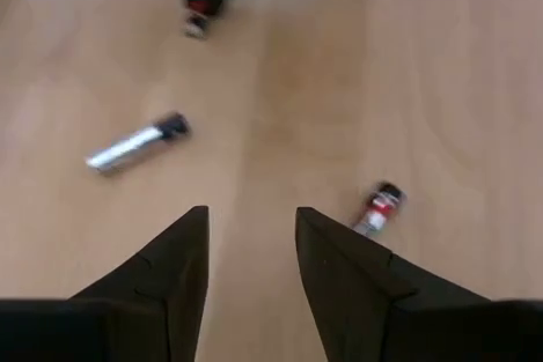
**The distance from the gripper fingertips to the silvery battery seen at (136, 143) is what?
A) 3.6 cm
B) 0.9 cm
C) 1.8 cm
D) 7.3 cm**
D

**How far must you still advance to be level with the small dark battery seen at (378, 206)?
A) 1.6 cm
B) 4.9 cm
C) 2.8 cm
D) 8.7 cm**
C

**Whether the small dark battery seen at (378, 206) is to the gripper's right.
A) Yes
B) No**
A

